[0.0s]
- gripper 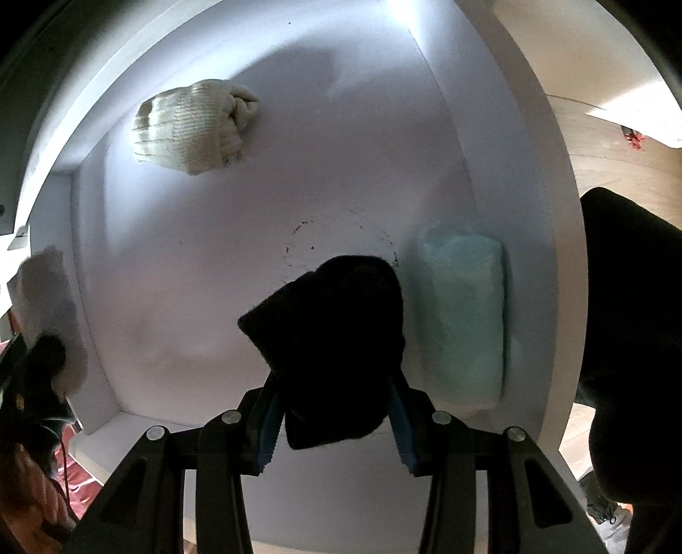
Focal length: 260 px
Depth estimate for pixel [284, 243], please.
14.3 cm
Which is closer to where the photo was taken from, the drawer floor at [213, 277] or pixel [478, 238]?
Pixel [478, 238]
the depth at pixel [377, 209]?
13.1 cm
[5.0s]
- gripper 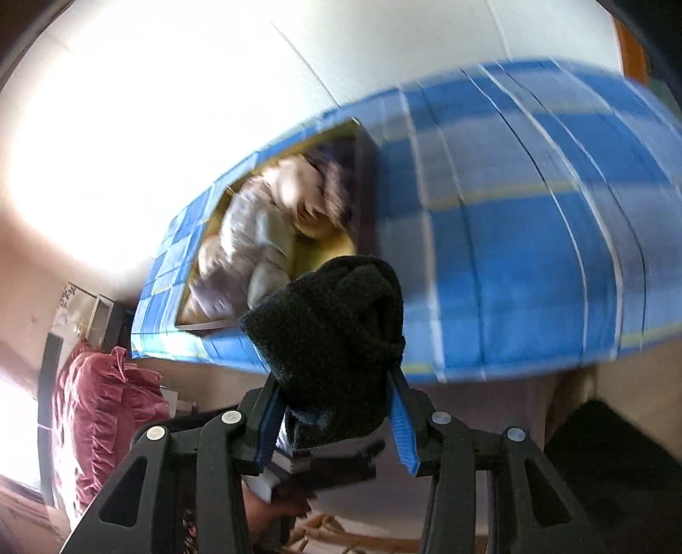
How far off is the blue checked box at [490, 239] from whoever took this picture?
20.7 cm
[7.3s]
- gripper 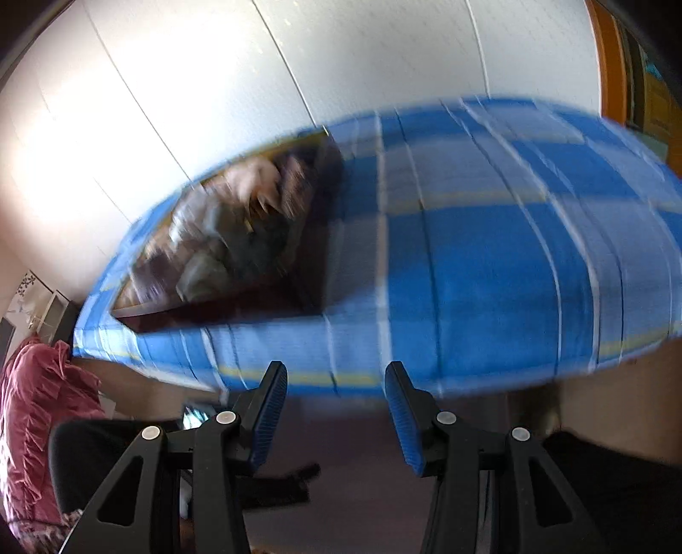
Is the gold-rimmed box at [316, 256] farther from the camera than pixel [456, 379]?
Yes
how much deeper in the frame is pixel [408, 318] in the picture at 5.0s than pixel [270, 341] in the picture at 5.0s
13.2 cm
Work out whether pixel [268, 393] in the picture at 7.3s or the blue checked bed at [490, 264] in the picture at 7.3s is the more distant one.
The blue checked bed at [490, 264] in the picture at 7.3s
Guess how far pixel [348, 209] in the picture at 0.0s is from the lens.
13.3 cm
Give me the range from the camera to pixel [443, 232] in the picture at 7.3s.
21.3 cm
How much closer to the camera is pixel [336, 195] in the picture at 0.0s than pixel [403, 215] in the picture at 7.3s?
11.0 cm
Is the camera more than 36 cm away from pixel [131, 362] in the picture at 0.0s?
No
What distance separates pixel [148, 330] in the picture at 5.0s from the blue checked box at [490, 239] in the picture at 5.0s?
74.5 cm
